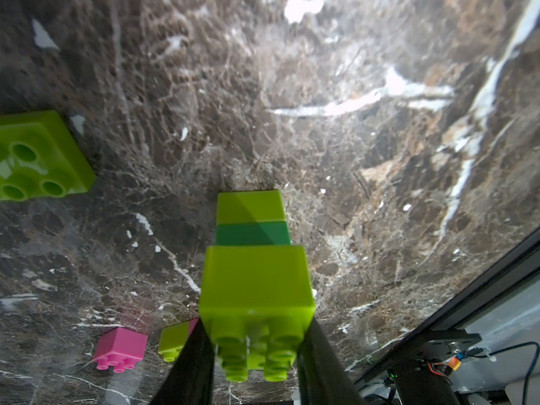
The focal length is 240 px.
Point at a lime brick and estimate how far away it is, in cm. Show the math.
Position in the image: (255, 206)
Endpoints: (217, 209), (282, 205)
Span in pixels = sqrt((282 - 217)^2 + (209 - 205)^2) = 65 px
Physical span: about 3.1 cm
Depth = focal length * physical span / span in pixels = 240 * 3.1 / 65 = 11.4 cm
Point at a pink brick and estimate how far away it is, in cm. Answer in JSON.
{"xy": [120, 350], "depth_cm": 7.4}
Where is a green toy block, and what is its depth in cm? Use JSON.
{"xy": [6, 157], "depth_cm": 8.9}
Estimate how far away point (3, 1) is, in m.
0.07
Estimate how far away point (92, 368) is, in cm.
29.4
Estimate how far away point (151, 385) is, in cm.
36.5
